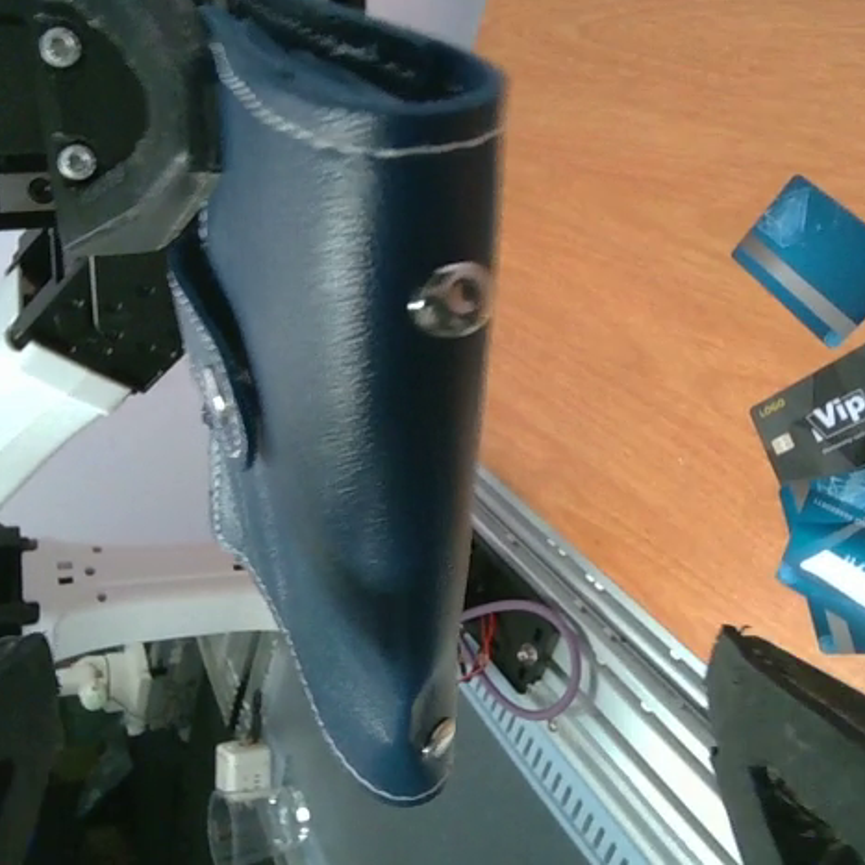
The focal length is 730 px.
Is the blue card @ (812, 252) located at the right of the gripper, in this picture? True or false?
True
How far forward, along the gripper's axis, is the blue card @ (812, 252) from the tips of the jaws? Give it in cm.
31.0 cm
